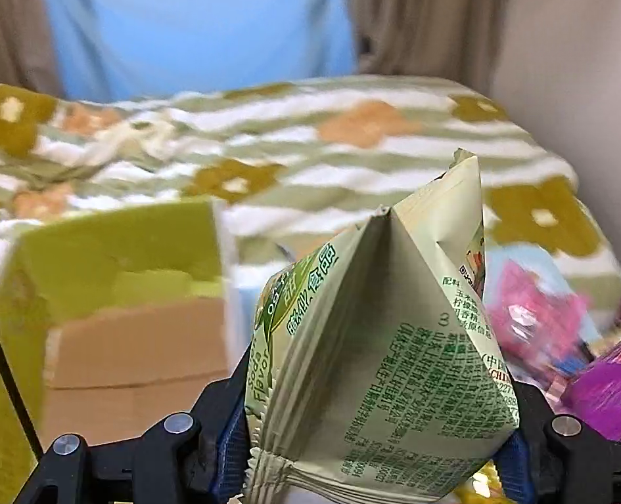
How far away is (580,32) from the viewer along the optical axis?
2.740 feet

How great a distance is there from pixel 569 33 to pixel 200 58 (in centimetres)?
128.3

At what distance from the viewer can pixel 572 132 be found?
3.231ft

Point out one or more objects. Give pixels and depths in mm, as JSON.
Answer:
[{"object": "open yellow-green cardboard box", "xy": [112, 340], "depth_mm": 396}, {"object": "pale green snack bag", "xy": [376, 386], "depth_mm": 82}]

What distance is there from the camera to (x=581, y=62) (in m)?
0.869

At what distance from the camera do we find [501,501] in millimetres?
234

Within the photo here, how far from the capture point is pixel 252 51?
4.610 feet

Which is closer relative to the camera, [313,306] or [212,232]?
[313,306]

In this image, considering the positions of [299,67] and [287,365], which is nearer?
[287,365]

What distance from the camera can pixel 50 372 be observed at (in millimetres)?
361

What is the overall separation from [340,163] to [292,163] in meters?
0.111

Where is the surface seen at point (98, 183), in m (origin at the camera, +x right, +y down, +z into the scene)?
(-0.559, -0.173, 0.943)

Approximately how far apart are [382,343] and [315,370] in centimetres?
1.5

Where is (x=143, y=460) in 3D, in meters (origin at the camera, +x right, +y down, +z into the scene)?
(-0.035, 0.041, 0.068)

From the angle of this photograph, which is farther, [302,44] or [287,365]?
[302,44]

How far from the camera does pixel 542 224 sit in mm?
750

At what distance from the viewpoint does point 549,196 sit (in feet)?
2.594
